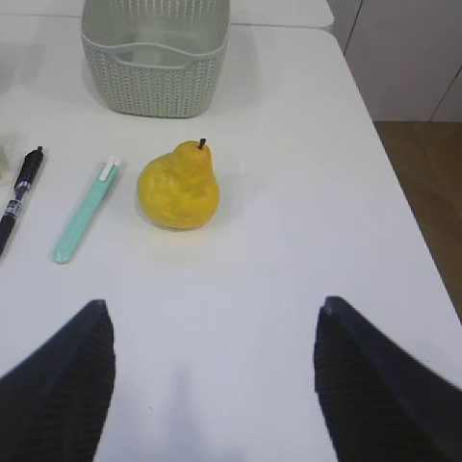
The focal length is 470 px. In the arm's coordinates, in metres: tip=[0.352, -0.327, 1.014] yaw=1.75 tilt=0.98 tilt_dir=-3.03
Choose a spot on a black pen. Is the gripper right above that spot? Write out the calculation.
Black pen: pixel (33, 161)
Going straight down, the gripper lands at: (174, 435)
Offset right in the picture ≈ -0.143 m
Offset up in the picture ≈ 0.247 m
Picture right, in the arm's axes = (cos(yaw), sin(yaw)) = (cos(1.75), sin(1.75)) = (-0.178, 0.984)
Picture up, in the arm's axes = (-sin(yaw), cos(yaw)) = (-0.984, -0.178)
Move = offset right × picture right + offset up × picture up = -0.143 × (-0.178, 0.984) + 0.247 × (-0.984, -0.178) = (-0.218, -0.185) m
Target = tip + move = (0.352, -0.327) + (-0.218, -0.185) = (0.134, -0.512) m
Distance to move = √((-0.218)² + (-0.185)²) = 0.286 m
Lined up (within 0.02 m)? 0.286 ≥ 0.02, so no
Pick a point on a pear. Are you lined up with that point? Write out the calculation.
Pear: pixel (178, 187)
Going straight down, the gripper lands at: (174, 435)
Offset right in the picture ≈ -0.003 m
Offset up in the picture ≈ 0.186 m
Picture right, in the arm's axes = (cos(yaw), sin(yaw)) = (cos(1.75), sin(1.75)) = (-0.178, 0.984)
Picture up, in the arm's axes = (-sin(yaw), cos(yaw)) = (-0.984, -0.178)
Move = offset right × picture right + offset up × picture up = -0.003 × (-0.178, 0.984) + 0.186 × (-0.984, -0.178) = (-0.182, -0.036) m
Target = tip + move = (0.352, -0.327) + (-0.182, -0.036) = (0.170, -0.363) m
Distance to move = √((-0.182)² + (-0.036)²) = 0.186 m
Lined up (within 0.02 m)? 0.186 ≥ 0.02, so no
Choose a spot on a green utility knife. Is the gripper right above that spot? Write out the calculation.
Green utility knife: pixel (77, 228)
Going straight down, the gripper lands at: (174, 435)
Offset right in the picture ≈ -0.089 m
Offset up in the picture ≈ 0.169 m
Picture right, in the arm's axes = (cos(yaw), sin(yaw)) = (cos(1.75), sin(1.75)) = (-0.178, 0.984)
Picture up, in the arm's axes = (-sin(yaw), cos(yaw)) = (-0.984, -0.178)
Move = offset right × picture right + offset up × picture up = -0.089 × (-0.178, 0.984) + 0.169 × (-0.984, -0.178) = (-0.150, -0.118) m
Target = tip + move = (0.352, -0.327) + (-0.150, -0.118) = (0.202, -0.445) m
Distance to move = √((-0.150)² + (-0.118)²) = 0.191 m
Lined up (within 0.02 m)? 0.191 ≥ 0.02, so no
